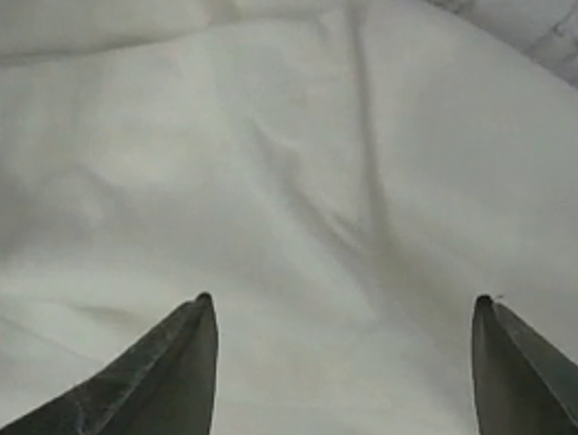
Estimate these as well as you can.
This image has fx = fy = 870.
I want to know how far the spot at (x=568, y=36) is from the camera. Use a full sentence. Measured from the camera, the spot at (x=568, y=36) is 205 mm away.
How long would a straight line from the spot at (x=292, y=16) to the spot at (x=153, y=385) be? Use a full sentence. The spot at (x=153, y=385) lies at a distance from the spot at (x=292, y=16) of about 139 mm.
Give me the depth of the spot at (x=338, y=199). Use a full sentence. The spot at (x=338, y=199) appears at a camera distance of 217 mm.
